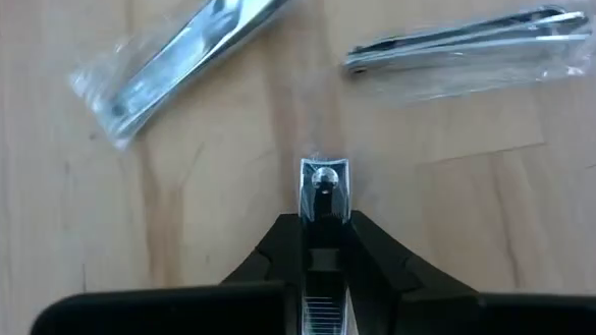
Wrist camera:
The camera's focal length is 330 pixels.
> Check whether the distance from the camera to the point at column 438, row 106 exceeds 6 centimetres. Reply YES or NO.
YES
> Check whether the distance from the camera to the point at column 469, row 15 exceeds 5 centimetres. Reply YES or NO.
YES
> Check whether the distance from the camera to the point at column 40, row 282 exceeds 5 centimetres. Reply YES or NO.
YES
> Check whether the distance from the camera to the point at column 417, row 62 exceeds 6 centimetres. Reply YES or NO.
YES
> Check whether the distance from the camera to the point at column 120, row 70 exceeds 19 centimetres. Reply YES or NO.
NO
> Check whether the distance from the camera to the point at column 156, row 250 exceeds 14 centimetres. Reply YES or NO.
NO
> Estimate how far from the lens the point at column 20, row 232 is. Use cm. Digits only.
9.9
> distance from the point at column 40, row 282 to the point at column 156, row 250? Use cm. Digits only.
3.7
